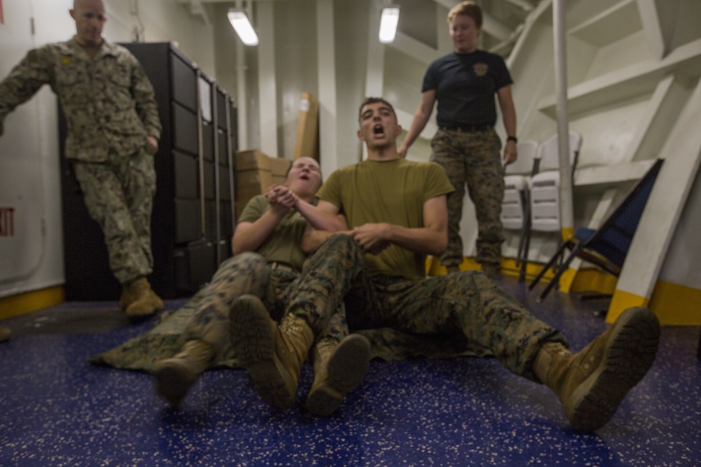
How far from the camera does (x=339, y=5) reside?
17.5ft

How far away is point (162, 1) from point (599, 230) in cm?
454

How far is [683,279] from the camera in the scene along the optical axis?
172 centimetres

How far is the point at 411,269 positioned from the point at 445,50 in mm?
4076

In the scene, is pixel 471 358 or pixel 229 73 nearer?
pixel 471 358

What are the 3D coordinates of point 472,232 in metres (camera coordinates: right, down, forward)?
(1.15, -0.01, 3.99)

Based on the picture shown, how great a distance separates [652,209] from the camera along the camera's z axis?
1.88 metres

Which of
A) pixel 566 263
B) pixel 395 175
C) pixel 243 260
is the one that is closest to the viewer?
pixel 243 260

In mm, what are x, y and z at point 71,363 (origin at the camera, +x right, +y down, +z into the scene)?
(-983, 456, 1489)

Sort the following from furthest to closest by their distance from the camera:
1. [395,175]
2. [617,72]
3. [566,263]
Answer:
1. [617,72]
2. [566,263]
3. [395,175]

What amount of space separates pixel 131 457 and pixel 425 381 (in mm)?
777

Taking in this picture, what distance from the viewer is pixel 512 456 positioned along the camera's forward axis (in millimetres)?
818

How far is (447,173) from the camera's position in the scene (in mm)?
2270

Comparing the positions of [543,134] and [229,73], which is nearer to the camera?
[543,134]

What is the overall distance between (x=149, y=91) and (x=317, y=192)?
4.85 ft

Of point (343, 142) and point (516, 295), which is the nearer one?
point (516, 295)

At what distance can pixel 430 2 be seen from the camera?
5059 millimetres

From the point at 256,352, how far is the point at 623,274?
1.80 metres

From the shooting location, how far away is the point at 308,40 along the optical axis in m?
5.36

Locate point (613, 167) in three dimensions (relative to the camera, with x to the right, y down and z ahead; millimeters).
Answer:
(1643, -412, 2650)

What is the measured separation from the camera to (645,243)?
1.86 metres

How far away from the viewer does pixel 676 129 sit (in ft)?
6.68

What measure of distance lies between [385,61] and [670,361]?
445 cm
